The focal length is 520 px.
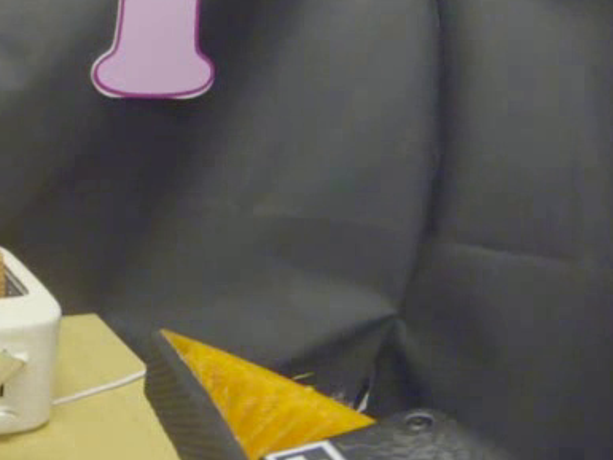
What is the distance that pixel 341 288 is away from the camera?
85.7cm

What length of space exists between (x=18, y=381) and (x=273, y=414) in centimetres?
34.7

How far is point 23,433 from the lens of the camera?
1.391ft

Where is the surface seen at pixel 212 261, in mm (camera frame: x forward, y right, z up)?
(730, -130, -48)

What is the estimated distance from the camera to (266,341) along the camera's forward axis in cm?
80.7

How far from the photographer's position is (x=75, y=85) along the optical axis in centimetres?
53.8

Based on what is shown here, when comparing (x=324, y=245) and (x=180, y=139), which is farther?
(x=324, y=245)

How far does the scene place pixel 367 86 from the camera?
77.4cm

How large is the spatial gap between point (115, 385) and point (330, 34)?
1.940 feet

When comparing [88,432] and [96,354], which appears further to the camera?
[96,354]

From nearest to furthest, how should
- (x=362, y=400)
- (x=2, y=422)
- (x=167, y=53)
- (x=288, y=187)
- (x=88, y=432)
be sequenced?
(x=2, y=422) < (x=88, y=432) < (x=167, y=53) < (x=288, y=187) < (x=362, y=400)

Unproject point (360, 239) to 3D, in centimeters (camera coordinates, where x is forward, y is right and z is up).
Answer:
(84.5, 8.9, -1.8)

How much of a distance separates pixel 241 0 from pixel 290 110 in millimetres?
178

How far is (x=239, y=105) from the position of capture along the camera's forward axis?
2.223ft

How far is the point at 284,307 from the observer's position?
0.811m

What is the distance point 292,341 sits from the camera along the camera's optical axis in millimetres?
827

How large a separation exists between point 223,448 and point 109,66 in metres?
0.566

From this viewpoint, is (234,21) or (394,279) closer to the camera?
(234,21)

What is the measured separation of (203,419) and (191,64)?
23.02 inches

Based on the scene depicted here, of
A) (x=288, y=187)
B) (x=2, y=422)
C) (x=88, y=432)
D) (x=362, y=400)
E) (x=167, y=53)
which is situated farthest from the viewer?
(x=362, y=400)

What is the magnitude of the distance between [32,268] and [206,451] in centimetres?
57.7

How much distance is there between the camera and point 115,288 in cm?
67.7

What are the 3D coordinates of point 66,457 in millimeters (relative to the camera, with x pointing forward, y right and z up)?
(419, -190, -251)
